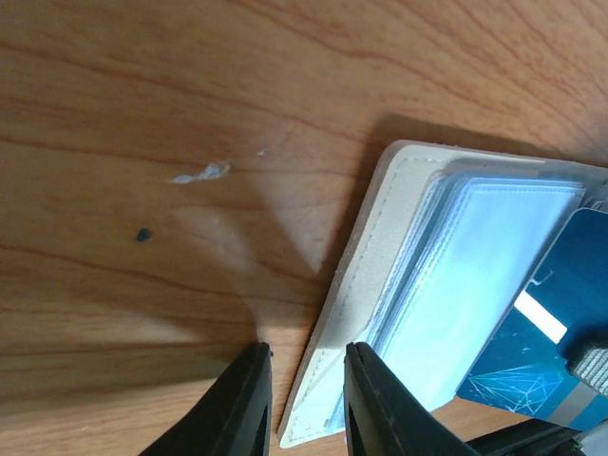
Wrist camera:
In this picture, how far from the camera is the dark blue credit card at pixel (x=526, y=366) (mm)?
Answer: 134
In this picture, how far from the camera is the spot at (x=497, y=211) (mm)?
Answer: 95
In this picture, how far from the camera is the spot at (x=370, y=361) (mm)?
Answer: 79
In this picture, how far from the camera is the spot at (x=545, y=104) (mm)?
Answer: 97
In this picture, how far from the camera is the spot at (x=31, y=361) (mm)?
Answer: 67
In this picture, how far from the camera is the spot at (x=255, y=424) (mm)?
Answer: 81
